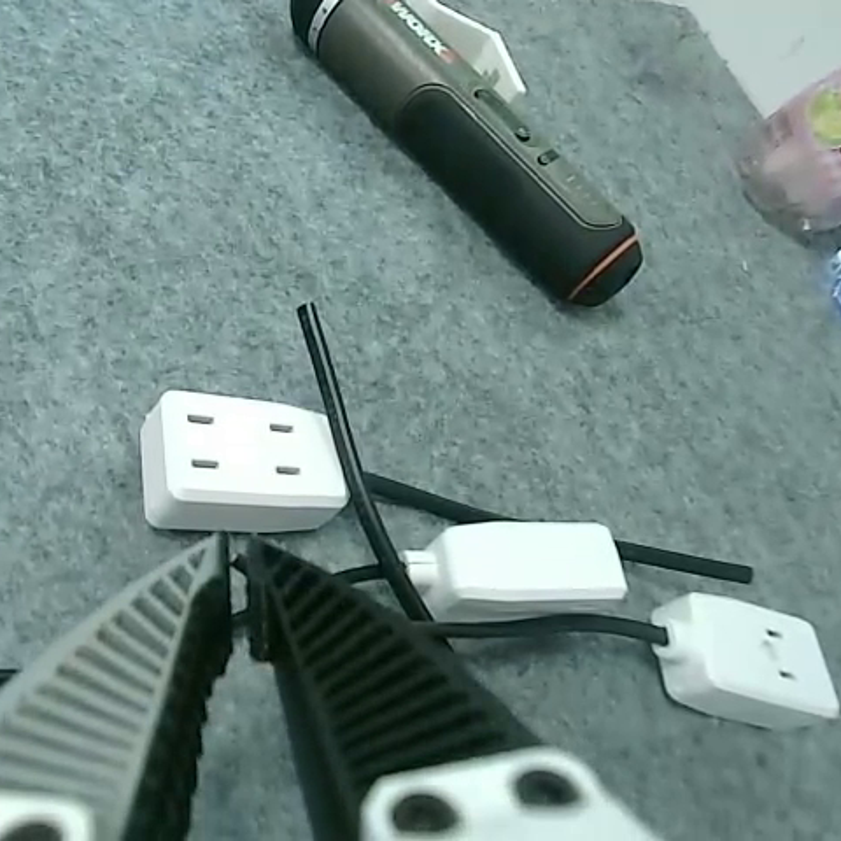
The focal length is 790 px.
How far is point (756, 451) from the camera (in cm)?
29.6
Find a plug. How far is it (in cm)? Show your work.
Location: (740, 661)
Opposite edges: (733, 718), (758, 607)
Size in pixels = sqrt((758 - 733)^2 + (718 - 607)^2) = 114 px
Real size: about 3.1 cm
Distance from the camera = focal length * real size / size in pixels = 790 * 3.1 / 114 = 21.5 cm
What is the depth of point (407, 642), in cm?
10.1
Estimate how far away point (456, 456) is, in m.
0.238
